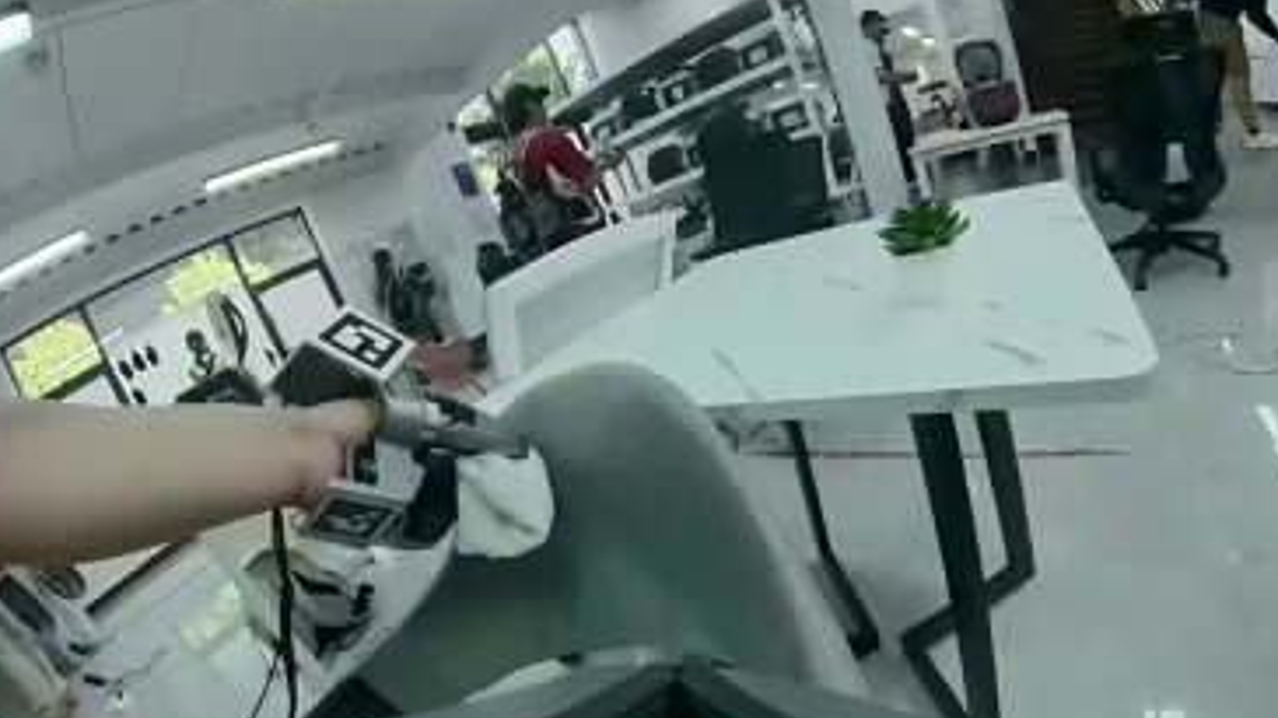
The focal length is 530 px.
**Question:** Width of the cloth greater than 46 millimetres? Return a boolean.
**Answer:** true

